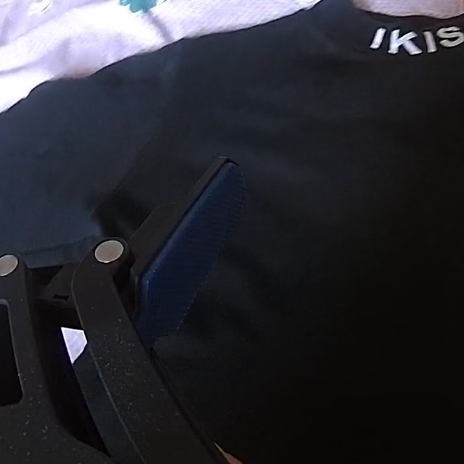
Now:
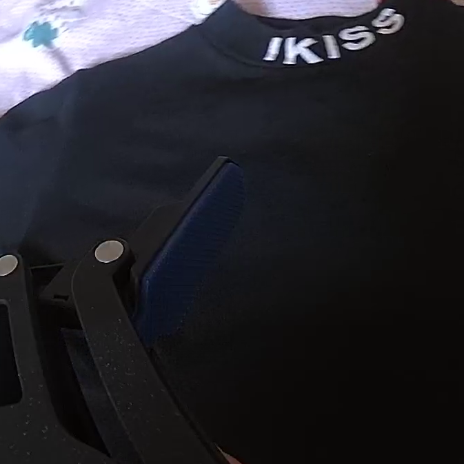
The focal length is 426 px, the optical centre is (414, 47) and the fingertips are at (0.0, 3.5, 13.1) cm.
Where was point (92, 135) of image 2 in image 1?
[198, 98]
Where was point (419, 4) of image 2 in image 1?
out of view
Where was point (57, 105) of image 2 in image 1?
[158, 67]
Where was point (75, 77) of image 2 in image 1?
[178, 44]
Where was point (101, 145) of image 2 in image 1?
[207, 108]
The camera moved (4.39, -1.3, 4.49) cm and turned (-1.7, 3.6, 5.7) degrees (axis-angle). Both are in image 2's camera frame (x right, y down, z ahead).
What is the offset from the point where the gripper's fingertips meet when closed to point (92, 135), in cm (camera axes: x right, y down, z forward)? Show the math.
In image 1: (198, 98)
Lens distortion: too large to triangulate
Depth by eye ≈ 20.5 cm
Right of the camera ≈ -20.1 cm
Down from the camera ≈ 5.5 cm
From the fingertips = (right, down, depth) - fingertips = (-20.1, 5.5, 20.5) - (0.0, 3.5, 13.1) = (-20.1, 2.0, 7.4) cm
If I closed now, would that point be between the fingertips? no
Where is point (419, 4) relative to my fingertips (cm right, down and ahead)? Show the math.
In image 1: out of view, so can't triangulate
Depth by eye ≈ 29.0 cm
Right of the camera = (x - centre x) × depth / focal length = (419 - 414) × 29.0 / 426 = 0.3 cm
Down from the camera = (y - centre y) × depth / focal length = (4 - 47) × 29.0 / 426 = -2.9 cm
From the fingertips = (right, down, depth) - fingertips = (0.3, -2.9, 29.0) - (0.0, 3.5, 13.1) = (0.3, -6.4, 15.9) cm
If I closed now, would that point be between the fingertips? no
